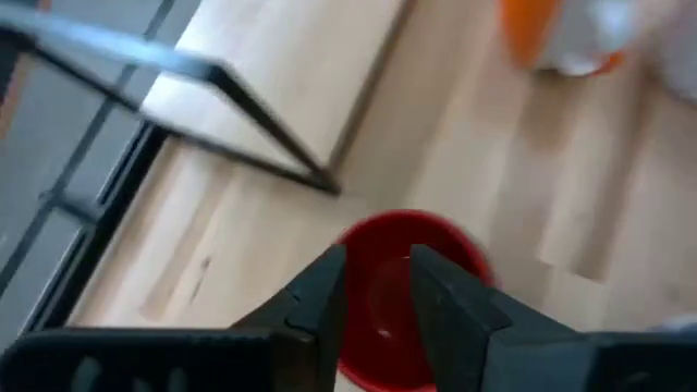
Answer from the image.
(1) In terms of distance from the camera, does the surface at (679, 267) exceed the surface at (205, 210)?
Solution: no
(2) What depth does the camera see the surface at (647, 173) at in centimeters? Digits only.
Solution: 25.3
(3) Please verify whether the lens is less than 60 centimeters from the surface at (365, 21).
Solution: yes
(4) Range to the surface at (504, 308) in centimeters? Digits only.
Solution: 6.5
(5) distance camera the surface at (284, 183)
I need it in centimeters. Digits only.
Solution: 31.8
